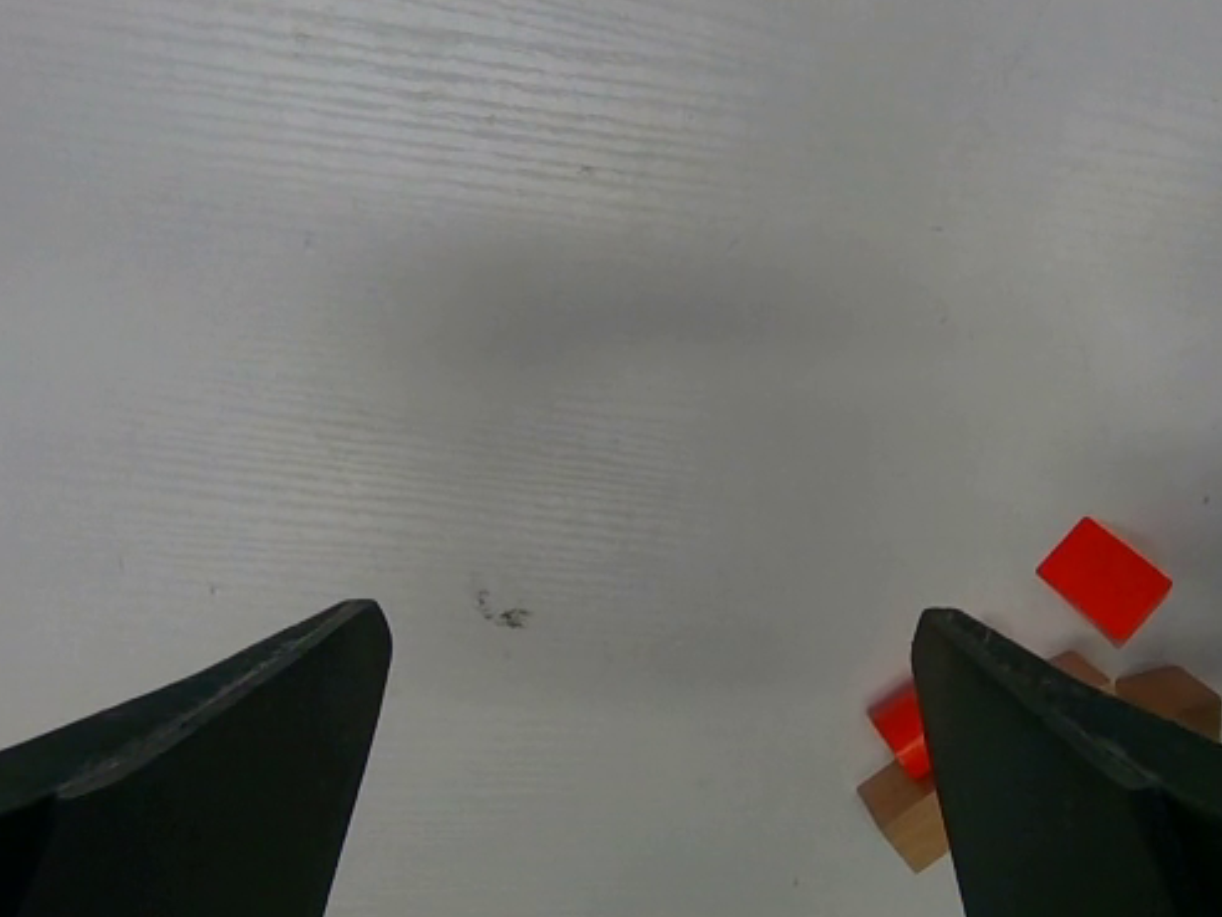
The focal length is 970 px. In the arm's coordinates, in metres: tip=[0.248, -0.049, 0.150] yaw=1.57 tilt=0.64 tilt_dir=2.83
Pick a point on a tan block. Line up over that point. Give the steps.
Tan block: pixel (902, 803)
Going straight down, the gripper lands at: (562, 445)
Error right in the image ~ 0.105 m
Error up in the image ~ -0.120 m
Image right, in the arm's axes = (cos(yaw), sin(yaw)) = (cos(1.57), sin(1.57)) = (0.001, 1.000)
Image up, in the arm's axes = (-sin(yaw), cos(yaw)) = (-1.000, 0.001)
Move = error right * image right + error up * image up = 0.105 * (0.001, 1.000) + (-0.120) * (-1.000, 0.001) = (0.120, 0.105) m
Target = tip + move = (0.248, -0.049) + (0.120, 0.105) = (0.368, 0.056) m
Length of the move = sqrt(0.120**2 + 0.105**2) = 0.159 m
Lined up before moving (within 0.02 m)? 0.159 >= 0.02, so no
